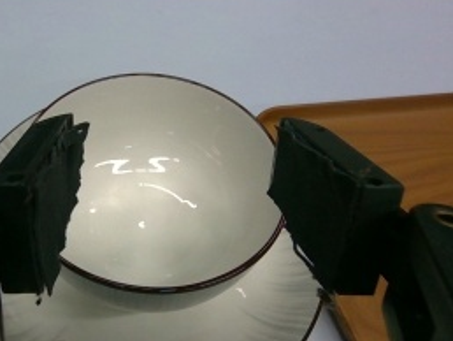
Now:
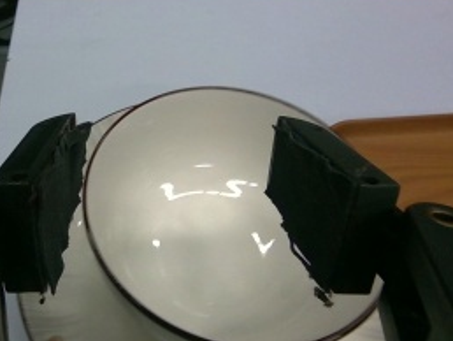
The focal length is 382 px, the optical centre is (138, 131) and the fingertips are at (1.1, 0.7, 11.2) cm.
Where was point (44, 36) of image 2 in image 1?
out of view
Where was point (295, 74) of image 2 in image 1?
[237, 66]
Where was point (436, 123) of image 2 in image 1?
[361, 107]
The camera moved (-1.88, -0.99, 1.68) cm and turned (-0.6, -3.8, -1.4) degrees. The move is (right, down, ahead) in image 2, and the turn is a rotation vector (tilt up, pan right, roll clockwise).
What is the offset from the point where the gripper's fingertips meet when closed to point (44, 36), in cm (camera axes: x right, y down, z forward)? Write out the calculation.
In image 1: out of view, so can't triangulate
Estimated depth: about 31.8 cm
Right of the camera = (x - centre x) * depth / focal length = (44 - 138) * 31.8 / 382 = -7.8 cm
Down from the camera = (y - centre y) * depth / focal length = (36 - 131) * 31.8 / 382 = -7.9 cm
Offset = (right, down, depth) - fingertips = (-7.8, -7.9, 31.8) - (1.1, 0.7, 11.2) = (-8.9, -8.6, 20.6) cm
Would the fingertips close on that exact spot? no
